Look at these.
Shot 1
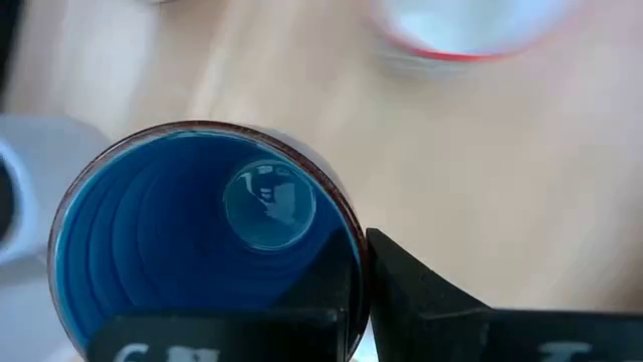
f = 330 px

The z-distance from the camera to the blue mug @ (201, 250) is 14 centimeters.
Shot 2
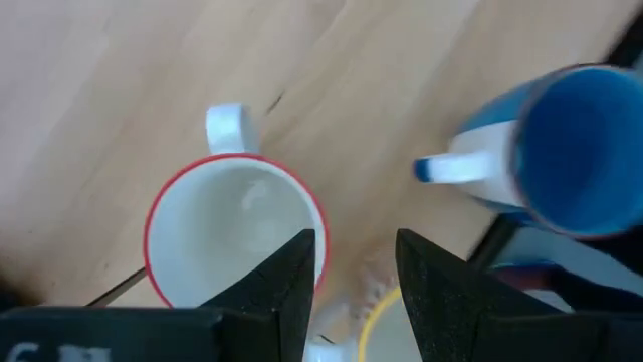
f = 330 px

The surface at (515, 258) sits 31 centimeters from the camera.
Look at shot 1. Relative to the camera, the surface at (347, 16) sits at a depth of 23 centimeters.
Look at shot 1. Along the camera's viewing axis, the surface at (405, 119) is 23 centimeters out.
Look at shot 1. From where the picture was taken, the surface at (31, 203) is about 19 centimeters away.
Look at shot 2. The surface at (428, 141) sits 26 centimeters from the camera.
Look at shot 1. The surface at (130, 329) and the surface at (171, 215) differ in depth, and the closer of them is the surface at (130, 329).
